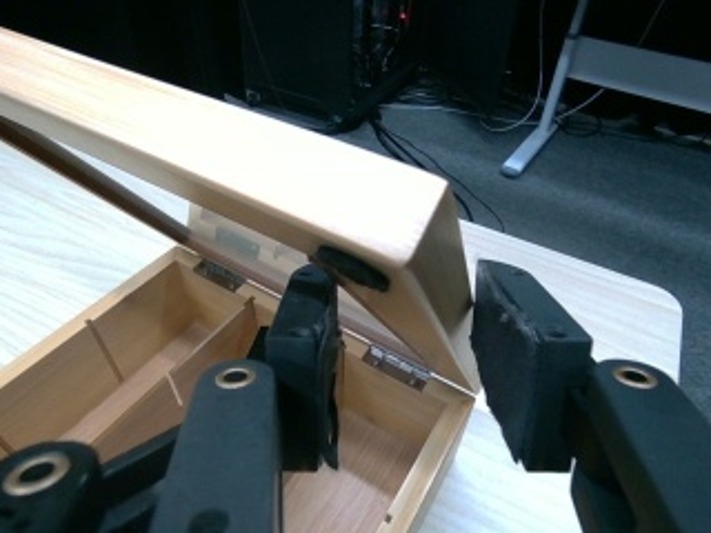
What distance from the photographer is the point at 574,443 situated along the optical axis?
0.072 metres

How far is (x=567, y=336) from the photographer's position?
0.071 meters

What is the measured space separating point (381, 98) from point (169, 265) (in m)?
1.731

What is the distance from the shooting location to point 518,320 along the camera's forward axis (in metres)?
0.077

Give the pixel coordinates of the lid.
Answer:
[172,134]

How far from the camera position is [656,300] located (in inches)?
16.59

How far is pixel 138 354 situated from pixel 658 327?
410 mm

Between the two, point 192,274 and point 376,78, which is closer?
point 192,274

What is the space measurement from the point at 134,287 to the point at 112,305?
18 mm

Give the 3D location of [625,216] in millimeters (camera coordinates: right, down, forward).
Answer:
(882, -163, 1552)

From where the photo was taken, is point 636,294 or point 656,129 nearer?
point 636,294

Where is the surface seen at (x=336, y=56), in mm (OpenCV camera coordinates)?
(-63, -698, 1603)

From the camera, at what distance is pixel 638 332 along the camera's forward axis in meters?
0.394

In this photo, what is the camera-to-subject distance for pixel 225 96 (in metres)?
1.704

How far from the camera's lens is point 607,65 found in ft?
5.403

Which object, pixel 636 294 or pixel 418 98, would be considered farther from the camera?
pixel 418 98

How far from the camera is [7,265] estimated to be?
42.7 centimetres

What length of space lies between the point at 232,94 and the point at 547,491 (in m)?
1.708
